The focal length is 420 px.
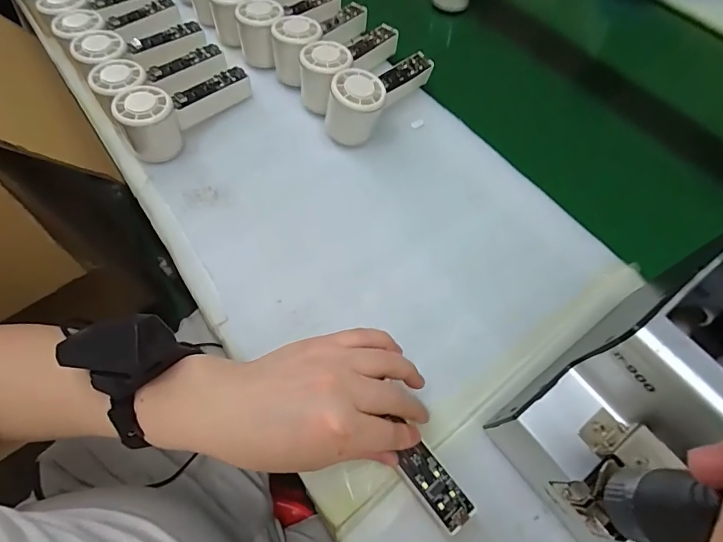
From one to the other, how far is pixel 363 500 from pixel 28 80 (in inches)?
27.96

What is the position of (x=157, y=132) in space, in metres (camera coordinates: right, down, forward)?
(-0.211, -0.143, 0.433)

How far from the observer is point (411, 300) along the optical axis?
39.4cm

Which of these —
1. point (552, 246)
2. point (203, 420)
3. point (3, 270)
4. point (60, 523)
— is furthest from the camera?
point (3, 270)

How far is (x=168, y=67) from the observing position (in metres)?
0.490

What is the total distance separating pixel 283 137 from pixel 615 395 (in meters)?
0.402

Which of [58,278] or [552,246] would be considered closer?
[552,246]

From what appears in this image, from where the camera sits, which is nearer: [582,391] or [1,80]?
[582,391]

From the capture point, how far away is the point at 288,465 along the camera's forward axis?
25.2 cm

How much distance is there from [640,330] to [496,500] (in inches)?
6.74

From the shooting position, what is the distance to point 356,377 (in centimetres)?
26.6

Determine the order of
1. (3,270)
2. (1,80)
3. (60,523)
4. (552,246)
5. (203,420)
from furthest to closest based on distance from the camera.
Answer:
(1,80) → (3,270) → (552,246) → (60,523) → (203,420)

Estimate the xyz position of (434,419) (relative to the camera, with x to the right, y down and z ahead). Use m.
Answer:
(0.058, 0.119, 0.337)

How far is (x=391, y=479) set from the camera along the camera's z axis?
31.6cm

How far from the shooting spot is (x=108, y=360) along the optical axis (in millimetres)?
251

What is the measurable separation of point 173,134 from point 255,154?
0.091 m

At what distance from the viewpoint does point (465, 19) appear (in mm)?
631

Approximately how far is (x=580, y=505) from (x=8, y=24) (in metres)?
0.866

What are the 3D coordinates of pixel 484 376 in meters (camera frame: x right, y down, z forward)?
(0.104, 0.089, 0.353)

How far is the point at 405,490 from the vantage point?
1.018 feet

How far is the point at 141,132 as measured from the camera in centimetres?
42.9

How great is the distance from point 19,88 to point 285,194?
47.5 cm
